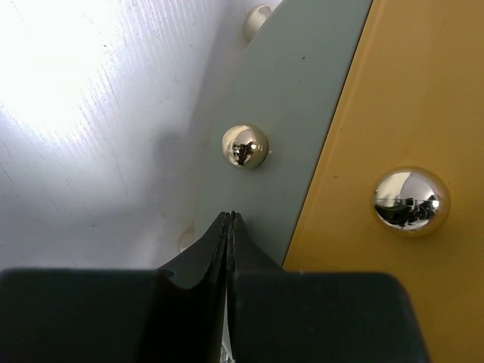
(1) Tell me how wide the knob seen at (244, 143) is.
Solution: 2.1 centimeters.
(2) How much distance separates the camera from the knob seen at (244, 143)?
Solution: 13.6 centimeters.
